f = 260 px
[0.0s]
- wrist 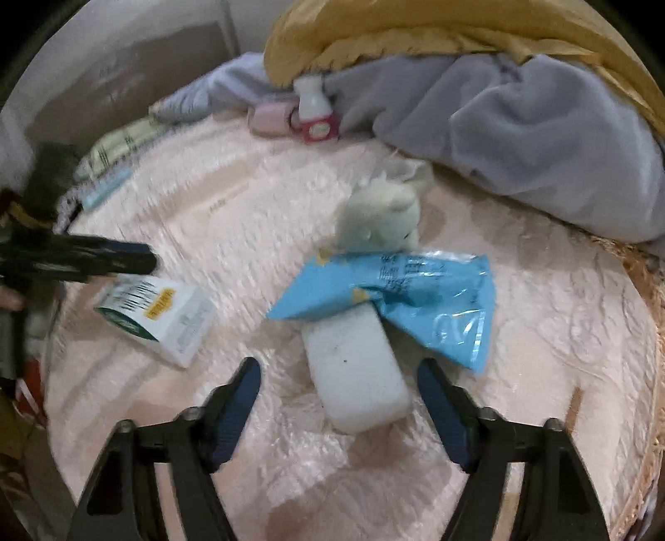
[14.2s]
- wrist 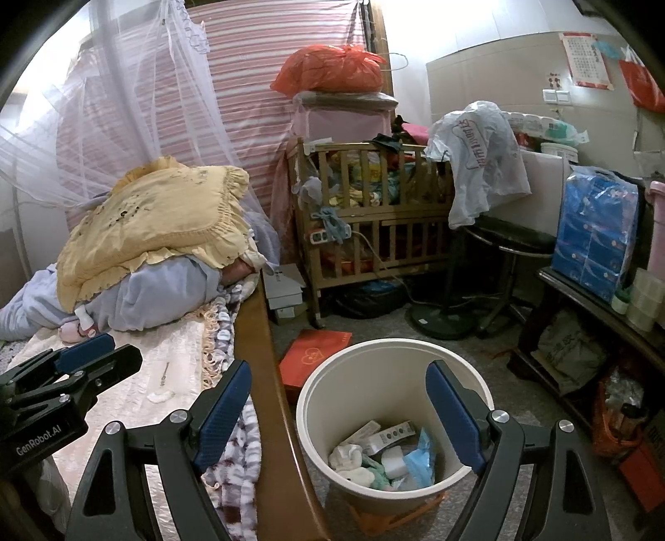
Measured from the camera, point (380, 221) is 108.8 cm away.
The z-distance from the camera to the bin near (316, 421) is 34.9 cm.
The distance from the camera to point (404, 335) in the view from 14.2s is 114.6 cm.
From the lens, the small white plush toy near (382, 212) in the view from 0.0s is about 14.2 cm away.
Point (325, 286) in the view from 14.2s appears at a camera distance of 115.4 cm.
